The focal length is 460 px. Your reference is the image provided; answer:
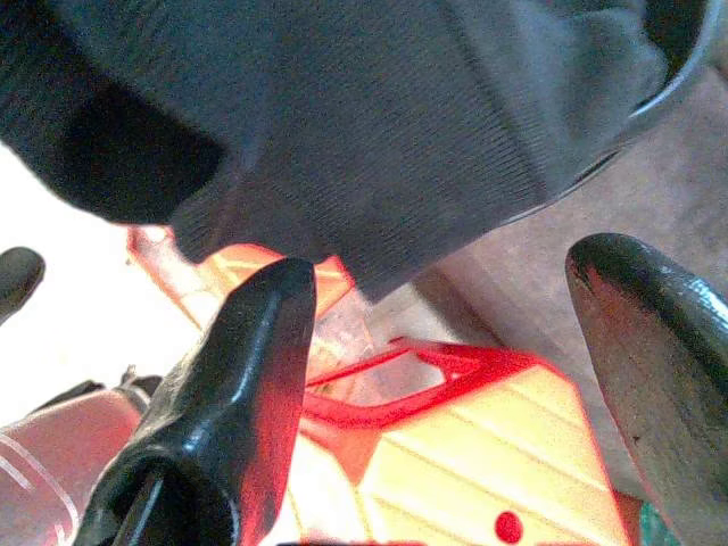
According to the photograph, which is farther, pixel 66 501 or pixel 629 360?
pixel 66 501

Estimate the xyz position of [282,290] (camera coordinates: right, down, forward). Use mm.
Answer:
(-15, 4, 82)

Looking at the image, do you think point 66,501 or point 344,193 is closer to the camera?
point 344,193

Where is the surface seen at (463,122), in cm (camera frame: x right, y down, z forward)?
(2.2, -3.2, 10.4)

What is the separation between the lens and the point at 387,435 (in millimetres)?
420

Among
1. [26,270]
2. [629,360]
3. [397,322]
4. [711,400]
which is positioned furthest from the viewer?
[397,322]

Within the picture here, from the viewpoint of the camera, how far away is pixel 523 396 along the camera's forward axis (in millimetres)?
470

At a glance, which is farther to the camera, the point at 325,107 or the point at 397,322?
the point at 397,322

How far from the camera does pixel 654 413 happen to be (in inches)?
2.91

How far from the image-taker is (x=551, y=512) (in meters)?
0.439

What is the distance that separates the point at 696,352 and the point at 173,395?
72 mm

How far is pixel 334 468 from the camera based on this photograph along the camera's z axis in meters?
0.445

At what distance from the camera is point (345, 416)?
51.7 cm

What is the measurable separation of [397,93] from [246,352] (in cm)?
6.4

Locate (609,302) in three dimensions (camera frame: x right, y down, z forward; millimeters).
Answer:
(44, 7, 83)

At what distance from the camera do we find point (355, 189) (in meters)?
0.109

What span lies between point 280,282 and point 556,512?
0.472 m

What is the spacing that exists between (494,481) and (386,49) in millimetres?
428

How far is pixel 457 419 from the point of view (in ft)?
1.434

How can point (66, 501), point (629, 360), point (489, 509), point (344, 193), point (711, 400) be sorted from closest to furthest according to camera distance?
1. point (711, 400)
2. point (629, 360)
3. point (344, 193)
4. point (66, 501)
5. point (489, 509)

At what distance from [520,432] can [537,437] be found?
0.021 m

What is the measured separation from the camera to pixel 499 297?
24.03 inches

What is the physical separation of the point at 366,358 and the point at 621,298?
0.757 m
